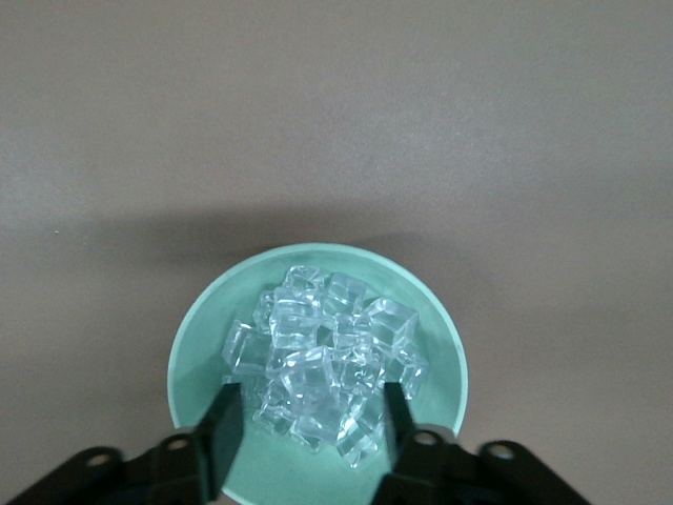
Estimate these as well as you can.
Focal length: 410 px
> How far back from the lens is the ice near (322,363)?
21.4 centimetres
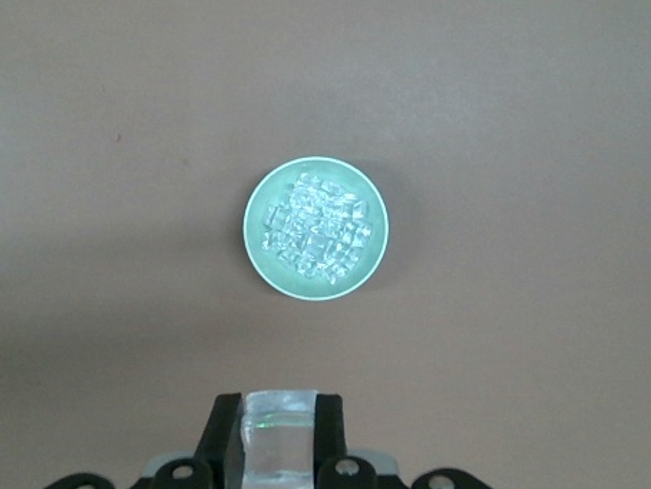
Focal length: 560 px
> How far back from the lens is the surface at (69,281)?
57.1 centimetres
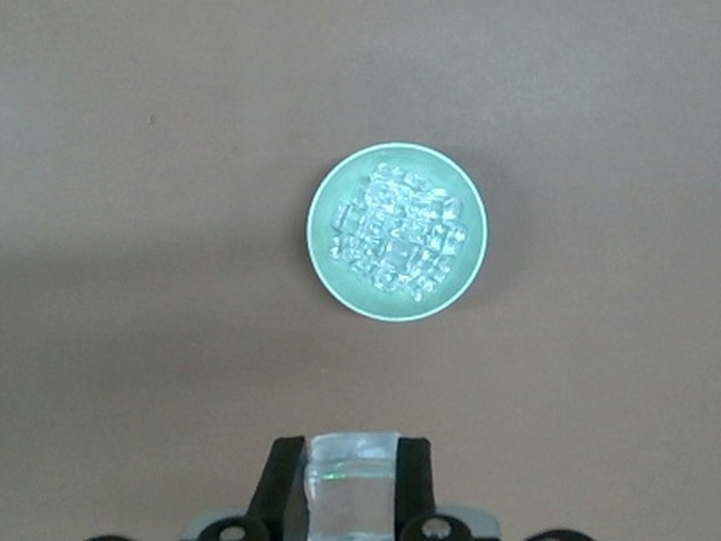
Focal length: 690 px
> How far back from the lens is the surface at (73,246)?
58.2 centimetres
